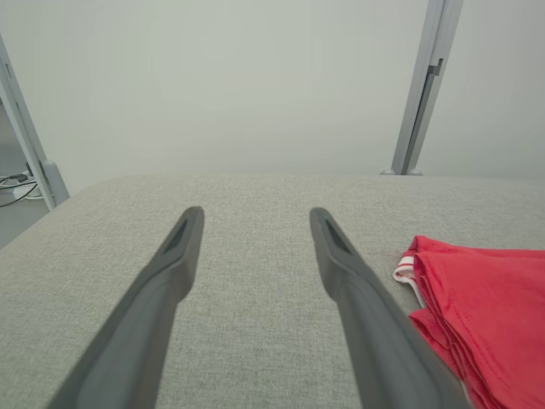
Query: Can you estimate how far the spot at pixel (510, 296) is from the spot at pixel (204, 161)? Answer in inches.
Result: Straight line: 27.5 in.
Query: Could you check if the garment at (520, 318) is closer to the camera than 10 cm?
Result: no
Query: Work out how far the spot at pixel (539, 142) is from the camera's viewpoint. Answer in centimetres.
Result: 67.0 cm.
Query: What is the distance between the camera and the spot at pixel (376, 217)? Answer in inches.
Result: Roughly 12.5 in.
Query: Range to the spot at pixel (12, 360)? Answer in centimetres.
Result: The depth is 18.6 cm.
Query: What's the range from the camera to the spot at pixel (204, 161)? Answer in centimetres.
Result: I'd say 76.7 cm.
